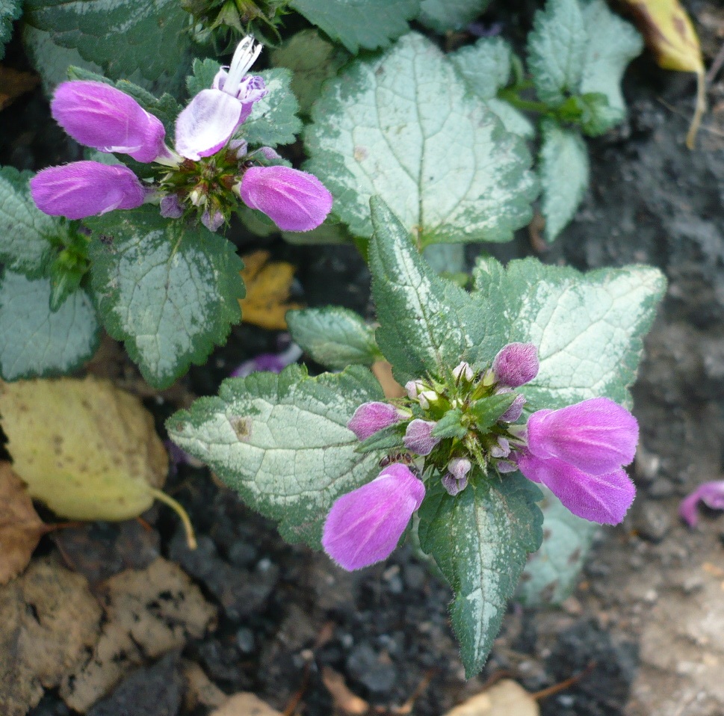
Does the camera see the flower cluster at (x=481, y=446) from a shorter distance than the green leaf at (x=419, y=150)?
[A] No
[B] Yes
[B] Yes

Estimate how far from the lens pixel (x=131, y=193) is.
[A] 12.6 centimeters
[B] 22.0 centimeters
[A] 12.6 centimeters

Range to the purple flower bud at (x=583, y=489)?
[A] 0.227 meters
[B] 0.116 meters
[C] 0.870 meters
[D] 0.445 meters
[B] 0.116 meters

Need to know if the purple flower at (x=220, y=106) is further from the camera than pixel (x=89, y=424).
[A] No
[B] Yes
[A] No

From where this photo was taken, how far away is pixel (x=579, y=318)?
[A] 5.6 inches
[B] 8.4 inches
[A] 5.6 inches

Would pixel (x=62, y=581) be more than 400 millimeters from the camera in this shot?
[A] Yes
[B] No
[B] No

